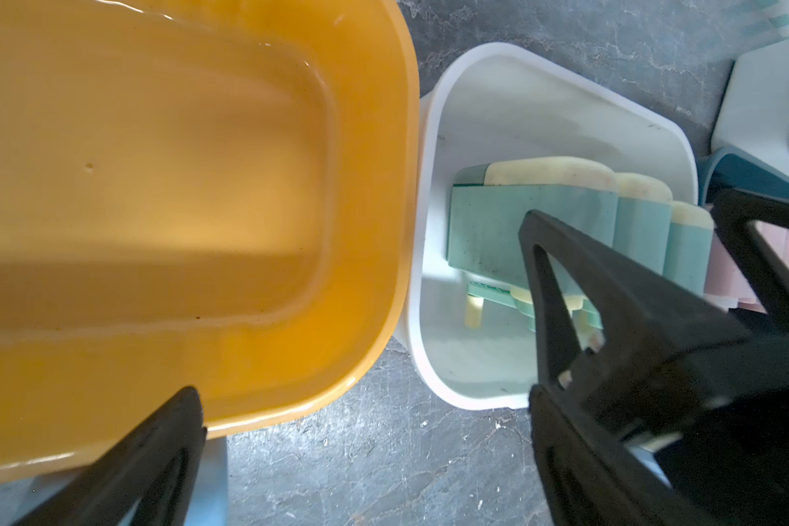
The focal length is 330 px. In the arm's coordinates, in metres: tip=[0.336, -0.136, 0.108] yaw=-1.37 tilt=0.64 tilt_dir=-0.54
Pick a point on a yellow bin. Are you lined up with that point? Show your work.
Yellow bin: pixel (397, 165)
Going straight down, the gripper lands at: (303, 341)
Error right in the picture ≈ 0.033 m
Error up in the picture ≈ 0.072 m
Picture right, in the arm's axes = (cos(yaw), sin(yaw)) = (cos(-1.37), sin(-1.37)) = (0.199, -0.980)
Picture up, in the arm's axes = (-sin(yaw), cos(yaw)) = (0.980, 0.199)
Move = error right × picture right + error up × picture up = 0.033 × (0.199, -0.980) + 0.072 × (0.980, 0.199) = (0.077, -0.018) m
New position = tip + move = (0.336, -0.136) + (0.077, -0.018) = (0.413, -0.154) m
Distance to move = √(0.077² + (-0.018)²) = 0.079 m
Lined up (within 0.02 m)? 0.079 ≥ 0.02, so no
